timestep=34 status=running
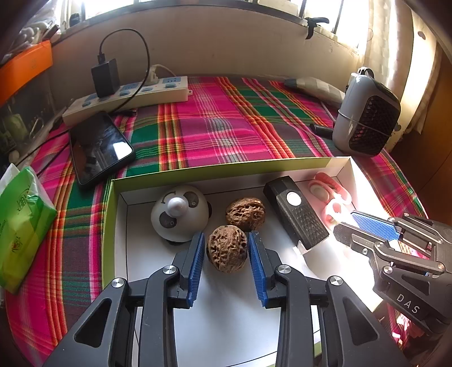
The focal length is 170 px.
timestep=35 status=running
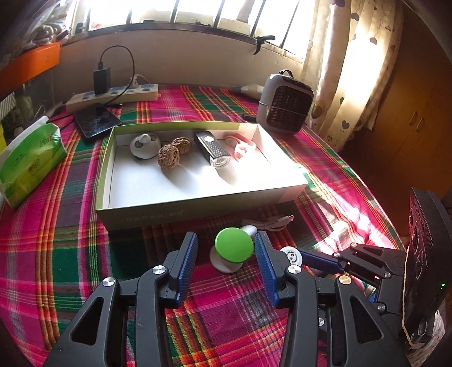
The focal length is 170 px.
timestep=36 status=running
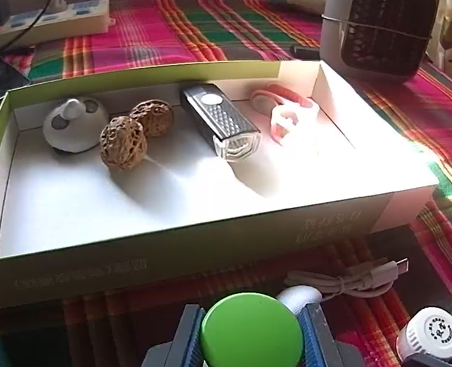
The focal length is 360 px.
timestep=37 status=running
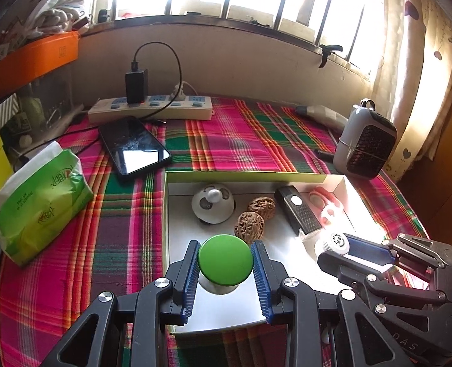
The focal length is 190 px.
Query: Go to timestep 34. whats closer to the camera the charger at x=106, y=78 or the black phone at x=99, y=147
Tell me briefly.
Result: That would be the black phone.
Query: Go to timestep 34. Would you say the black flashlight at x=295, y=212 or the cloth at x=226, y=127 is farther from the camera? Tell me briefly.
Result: The cloth, I'd say.
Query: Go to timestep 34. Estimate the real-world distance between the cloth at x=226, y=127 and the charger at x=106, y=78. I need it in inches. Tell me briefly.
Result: Around 9.0 in, point to point.
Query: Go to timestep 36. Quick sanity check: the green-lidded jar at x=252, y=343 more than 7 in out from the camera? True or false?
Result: false
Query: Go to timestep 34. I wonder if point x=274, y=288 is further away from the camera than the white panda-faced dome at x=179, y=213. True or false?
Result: false
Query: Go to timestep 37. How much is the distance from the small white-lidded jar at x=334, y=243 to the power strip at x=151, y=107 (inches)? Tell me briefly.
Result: Just about 13.7 in.
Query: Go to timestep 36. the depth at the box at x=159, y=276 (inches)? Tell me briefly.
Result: Around 6.0 in.
